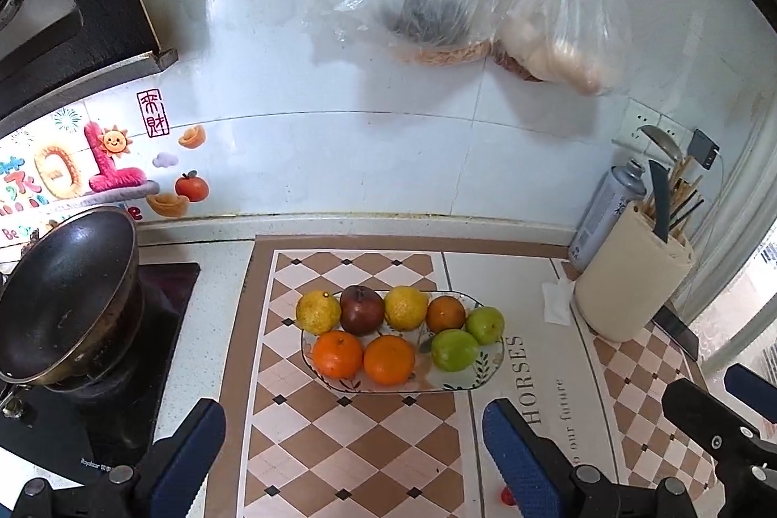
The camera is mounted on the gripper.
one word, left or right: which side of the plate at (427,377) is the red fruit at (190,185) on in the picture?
Left.
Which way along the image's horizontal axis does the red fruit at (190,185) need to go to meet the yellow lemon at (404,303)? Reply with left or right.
Right.
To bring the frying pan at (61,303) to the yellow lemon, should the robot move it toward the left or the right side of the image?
Right.
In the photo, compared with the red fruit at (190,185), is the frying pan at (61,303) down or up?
Down.
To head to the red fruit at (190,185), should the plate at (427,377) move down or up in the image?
Up.
